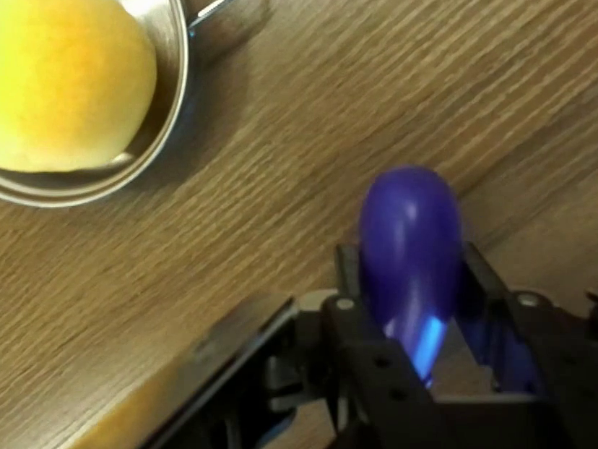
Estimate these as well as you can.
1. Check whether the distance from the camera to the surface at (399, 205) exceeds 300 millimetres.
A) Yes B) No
B
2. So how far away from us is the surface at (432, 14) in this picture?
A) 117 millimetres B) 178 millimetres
B
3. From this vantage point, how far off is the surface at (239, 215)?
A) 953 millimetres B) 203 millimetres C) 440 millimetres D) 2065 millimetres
B
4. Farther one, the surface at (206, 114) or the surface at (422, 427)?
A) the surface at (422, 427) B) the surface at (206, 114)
B
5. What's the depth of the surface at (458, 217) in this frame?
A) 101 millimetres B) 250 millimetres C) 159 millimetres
C
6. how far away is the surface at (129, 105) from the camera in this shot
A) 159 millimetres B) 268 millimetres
A
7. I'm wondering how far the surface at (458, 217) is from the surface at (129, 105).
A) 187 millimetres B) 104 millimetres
B
